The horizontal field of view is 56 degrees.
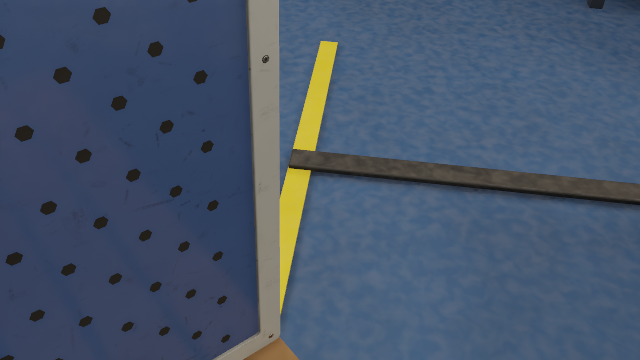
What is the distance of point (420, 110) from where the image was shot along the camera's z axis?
2.452 meters

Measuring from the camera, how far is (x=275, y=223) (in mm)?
466

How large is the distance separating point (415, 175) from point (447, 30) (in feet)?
4.161

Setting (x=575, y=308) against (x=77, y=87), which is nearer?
(x=77, y=87)

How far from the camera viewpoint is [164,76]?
33.7cm

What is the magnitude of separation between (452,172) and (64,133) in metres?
1.871

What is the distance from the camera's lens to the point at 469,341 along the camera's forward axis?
62.24 inches

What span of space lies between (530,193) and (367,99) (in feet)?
2.579

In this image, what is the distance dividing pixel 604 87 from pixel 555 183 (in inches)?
33.57

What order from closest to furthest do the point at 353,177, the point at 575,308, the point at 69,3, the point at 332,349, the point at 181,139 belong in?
1. the point at 69,3
2. the point at 181,139
3. the point at 332,349
4. the point at 575,308
5. the point at 353,177

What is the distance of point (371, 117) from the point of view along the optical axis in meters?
2.397

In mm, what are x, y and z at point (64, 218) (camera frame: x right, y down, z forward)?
(-146, 22, 345)

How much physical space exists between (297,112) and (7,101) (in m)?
2.128

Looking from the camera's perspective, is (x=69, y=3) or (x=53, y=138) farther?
(x=53, y=138)

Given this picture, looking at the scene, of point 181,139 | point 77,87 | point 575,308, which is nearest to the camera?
point 77,87

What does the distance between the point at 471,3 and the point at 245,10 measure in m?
3.231

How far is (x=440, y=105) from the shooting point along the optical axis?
2.488 meters

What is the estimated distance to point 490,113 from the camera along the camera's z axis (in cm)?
245.5

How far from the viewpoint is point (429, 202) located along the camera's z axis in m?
2.008

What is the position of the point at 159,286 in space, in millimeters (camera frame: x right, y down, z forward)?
(-113, 75, 424)

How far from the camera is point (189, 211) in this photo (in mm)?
405

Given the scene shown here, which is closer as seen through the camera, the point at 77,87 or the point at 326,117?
the point at 77,87

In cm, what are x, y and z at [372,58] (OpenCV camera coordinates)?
(24.2, -56.1, 278.4)
